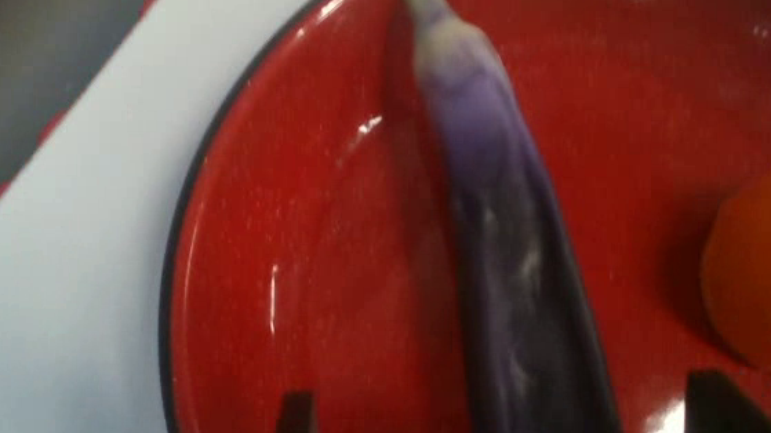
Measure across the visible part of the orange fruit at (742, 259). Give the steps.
Actual span ~ 4.7 cm
Edge pixels: (742, 189), (742, 356)
Span in pixels = 356 - 189 = 167 px
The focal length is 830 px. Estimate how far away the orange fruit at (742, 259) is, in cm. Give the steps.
Distance = focal length * actual span / span in pixels = 830 * 4.7 / 167 = 23.4 cm
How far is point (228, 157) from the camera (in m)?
0.23
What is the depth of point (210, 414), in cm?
22.1
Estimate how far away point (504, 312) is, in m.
0.22
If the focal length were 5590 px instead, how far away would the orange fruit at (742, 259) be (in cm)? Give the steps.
Distance = focal length * actual span / span in pixels = 5590 * 4.7 / 167 = 157.3 cm
